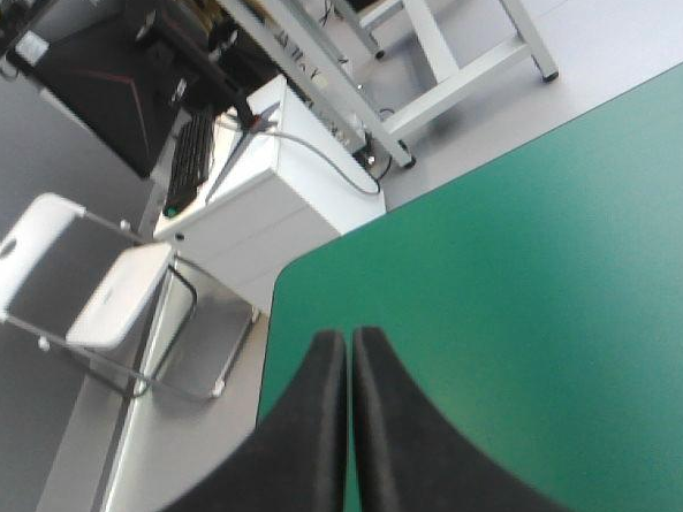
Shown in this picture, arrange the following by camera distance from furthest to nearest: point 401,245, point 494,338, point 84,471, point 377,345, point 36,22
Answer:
point 84,471
point 36,22
point 401,245
point 494,338
point 377,345

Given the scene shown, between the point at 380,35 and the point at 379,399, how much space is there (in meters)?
2.626

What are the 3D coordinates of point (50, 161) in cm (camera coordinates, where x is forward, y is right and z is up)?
(253.6, -129.5, 42.2)

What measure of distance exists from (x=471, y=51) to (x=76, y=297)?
1.854 m

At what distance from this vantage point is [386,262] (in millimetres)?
592

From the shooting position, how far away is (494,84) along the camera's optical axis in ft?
5.633

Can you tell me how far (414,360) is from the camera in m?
0.495

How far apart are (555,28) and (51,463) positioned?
7.478 feet

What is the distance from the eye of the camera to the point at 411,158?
1.724 meters

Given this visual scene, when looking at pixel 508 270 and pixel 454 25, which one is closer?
pixel 508 270

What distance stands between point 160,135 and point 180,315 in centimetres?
112.7

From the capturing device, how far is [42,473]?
6.920 ft

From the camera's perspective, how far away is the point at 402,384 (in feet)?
0.304

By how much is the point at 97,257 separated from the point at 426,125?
5.369ft

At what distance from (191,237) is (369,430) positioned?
1.349 metres

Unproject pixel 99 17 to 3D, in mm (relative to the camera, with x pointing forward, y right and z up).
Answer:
(1197, -515, 509)

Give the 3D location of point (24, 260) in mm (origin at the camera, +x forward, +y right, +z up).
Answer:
(1764, -968, -12)

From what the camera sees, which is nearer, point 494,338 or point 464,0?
point 494,338

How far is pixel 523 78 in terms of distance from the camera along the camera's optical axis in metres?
1.652

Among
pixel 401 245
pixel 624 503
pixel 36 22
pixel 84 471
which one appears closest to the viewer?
pixel 624 503

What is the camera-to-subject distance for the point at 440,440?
78 mm

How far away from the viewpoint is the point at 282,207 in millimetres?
1303
